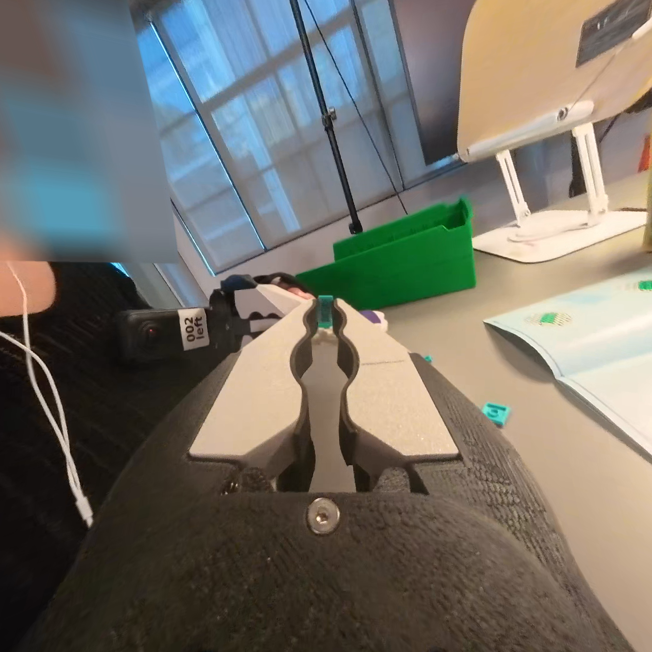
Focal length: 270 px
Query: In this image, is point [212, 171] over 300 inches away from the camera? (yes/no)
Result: No.
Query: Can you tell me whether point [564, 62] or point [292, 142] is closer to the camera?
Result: Point [564, 62] is closest.
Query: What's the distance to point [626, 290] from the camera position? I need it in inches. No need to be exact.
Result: That's 10 inches.
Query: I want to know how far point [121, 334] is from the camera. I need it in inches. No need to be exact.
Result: Somewhere near 9 inches.
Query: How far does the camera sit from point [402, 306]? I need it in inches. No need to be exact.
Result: Its depth is about 17 inches.
